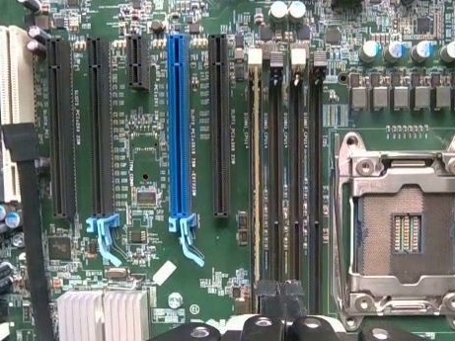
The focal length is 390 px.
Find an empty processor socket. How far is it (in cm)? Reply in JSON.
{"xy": [408, 227], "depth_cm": 20.1}
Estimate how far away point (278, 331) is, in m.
0.106
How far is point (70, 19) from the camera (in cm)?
19.9
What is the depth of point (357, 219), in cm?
19.9
